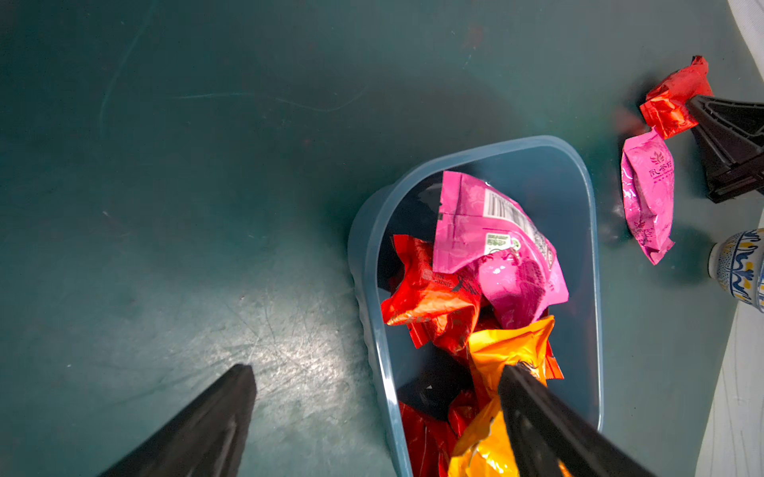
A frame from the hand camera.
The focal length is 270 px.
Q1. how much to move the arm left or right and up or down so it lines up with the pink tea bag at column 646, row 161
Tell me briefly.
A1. Adjust 27.4 cm to the right and 2.6 cm up.

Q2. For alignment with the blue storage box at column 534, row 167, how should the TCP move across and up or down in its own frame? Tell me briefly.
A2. Move 10.2 cm to the right and 4.5 cm up.

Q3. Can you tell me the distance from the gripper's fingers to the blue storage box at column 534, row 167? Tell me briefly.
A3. Close to 15.7 cm.

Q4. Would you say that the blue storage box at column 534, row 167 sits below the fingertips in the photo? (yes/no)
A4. No.

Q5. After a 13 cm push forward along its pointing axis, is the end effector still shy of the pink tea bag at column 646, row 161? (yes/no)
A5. Yes

